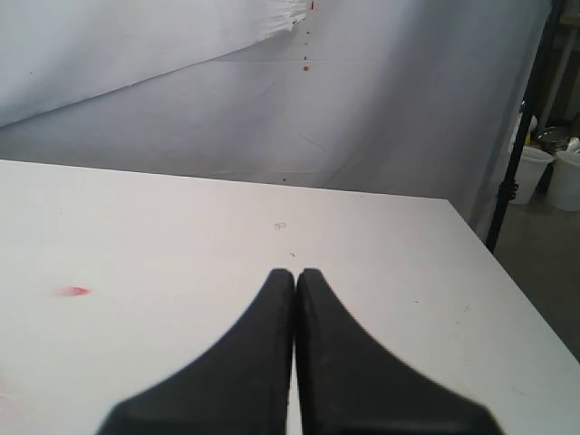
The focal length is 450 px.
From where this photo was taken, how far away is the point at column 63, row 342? 373 millimeters.
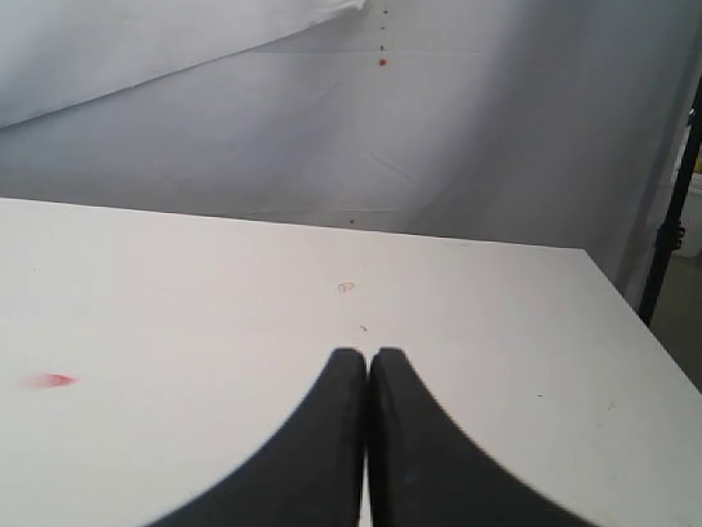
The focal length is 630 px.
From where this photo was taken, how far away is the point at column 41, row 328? 484 millimeters.
